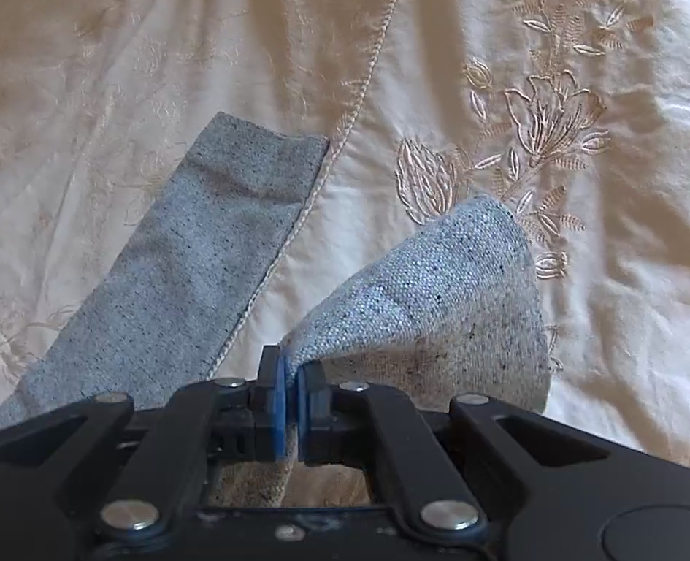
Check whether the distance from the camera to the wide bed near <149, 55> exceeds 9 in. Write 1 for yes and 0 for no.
1
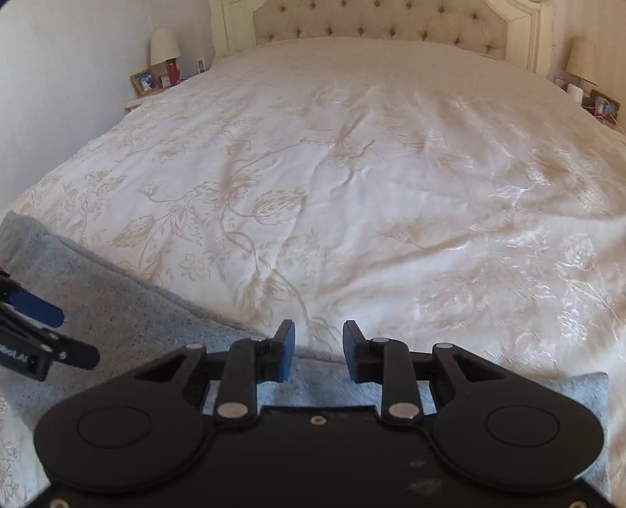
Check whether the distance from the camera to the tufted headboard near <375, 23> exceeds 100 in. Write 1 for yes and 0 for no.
0
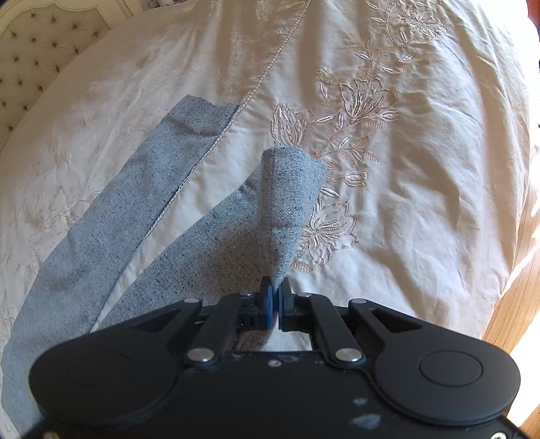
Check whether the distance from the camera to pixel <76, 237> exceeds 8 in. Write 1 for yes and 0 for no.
1
